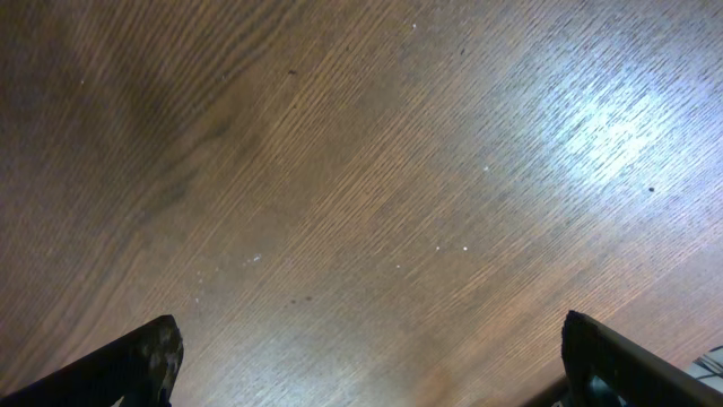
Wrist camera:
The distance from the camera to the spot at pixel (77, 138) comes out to 203 mm.
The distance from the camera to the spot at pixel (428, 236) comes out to 234 mm.
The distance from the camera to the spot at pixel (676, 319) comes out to 268 mm.
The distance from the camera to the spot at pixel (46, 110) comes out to 197 mm.
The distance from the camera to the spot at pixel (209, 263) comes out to 239 mm.
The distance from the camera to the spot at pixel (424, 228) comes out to 232 mm.
